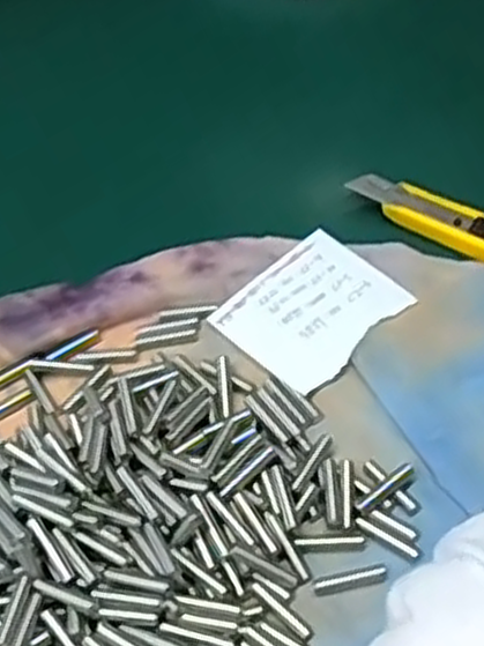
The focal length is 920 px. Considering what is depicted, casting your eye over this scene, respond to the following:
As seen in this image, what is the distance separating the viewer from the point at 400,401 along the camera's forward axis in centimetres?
31.1

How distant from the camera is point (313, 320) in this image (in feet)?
1.100

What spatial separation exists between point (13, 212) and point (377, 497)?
0.411 meters

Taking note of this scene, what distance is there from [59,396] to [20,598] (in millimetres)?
80

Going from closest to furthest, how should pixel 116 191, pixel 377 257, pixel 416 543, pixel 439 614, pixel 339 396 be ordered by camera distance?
pixel 439 614, pixel 416 543, pixel 339 396, pixel 377 257, pixel 116 191

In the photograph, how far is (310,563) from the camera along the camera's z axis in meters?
0.285

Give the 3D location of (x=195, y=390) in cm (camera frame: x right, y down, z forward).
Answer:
(-1.6, 2.4, 32.5)

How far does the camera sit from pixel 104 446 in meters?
0.306

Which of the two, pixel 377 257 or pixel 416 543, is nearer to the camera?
pixel 416 543

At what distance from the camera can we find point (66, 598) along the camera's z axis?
27.2 cm

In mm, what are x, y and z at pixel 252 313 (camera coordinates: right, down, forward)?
(4, -3, 341)

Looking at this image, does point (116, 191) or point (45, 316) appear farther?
point (116, 191)

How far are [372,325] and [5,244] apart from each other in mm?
367

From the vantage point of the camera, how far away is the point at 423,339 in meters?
0.324

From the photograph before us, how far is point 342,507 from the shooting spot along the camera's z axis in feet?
0.941

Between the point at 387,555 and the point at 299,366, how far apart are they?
2.96 inches

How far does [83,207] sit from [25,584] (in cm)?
38.9

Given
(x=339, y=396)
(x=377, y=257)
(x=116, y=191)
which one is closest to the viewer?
(x=339, y=396)

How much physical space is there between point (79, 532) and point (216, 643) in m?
0.056

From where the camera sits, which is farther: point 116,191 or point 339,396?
point 116,191

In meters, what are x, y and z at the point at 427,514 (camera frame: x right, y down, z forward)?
(0.060, 0.062, 0.288)

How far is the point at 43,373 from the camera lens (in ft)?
1.112

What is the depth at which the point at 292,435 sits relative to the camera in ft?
1.007
